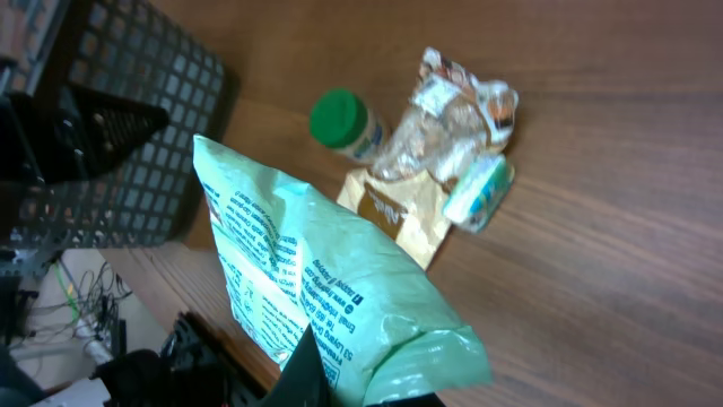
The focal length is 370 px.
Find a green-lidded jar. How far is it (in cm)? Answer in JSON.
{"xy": [347, 128], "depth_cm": 39.0}
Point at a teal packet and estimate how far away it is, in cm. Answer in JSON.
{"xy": [320, 271], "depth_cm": 7.9}
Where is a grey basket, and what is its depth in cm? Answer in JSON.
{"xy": [104, 44], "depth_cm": 46.1}
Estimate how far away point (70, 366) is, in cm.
292.7
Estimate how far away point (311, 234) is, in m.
0.086
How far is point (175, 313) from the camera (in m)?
0.631
